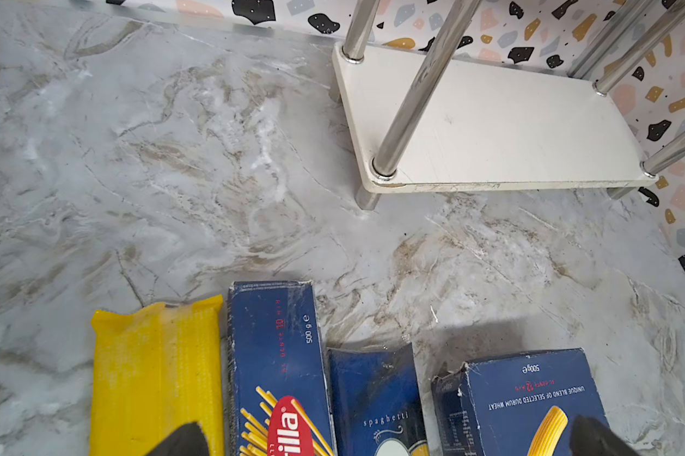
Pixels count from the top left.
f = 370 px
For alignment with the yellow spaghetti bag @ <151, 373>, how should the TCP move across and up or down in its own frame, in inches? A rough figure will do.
Left by 7 in, down by 5 in.
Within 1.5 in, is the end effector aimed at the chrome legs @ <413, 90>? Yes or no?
No.
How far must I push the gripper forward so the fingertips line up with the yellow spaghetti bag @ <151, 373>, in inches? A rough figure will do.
5 in.
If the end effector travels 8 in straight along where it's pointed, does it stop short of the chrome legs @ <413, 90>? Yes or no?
Yes.
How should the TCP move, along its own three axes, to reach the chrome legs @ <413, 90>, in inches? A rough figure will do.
Right by 1 in, up by 2 in, forward by 10 in.
